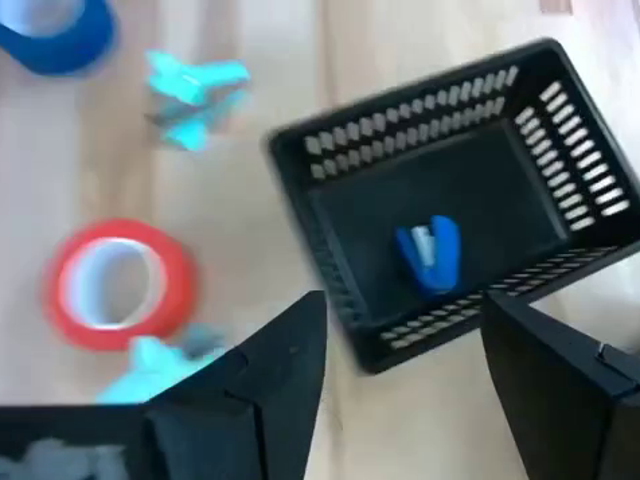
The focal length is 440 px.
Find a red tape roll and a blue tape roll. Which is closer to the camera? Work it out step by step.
Red tape roll: pixel (113, 237), depth: about 20.4 cm
Blue tape roll: pixel (59, 54), depth: about 23.5 cm
Compare the depths: 20.4 < 23.5
Answer: red tape roll
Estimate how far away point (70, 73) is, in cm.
24.9
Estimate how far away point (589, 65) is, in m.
0.28
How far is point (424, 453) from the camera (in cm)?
22.0
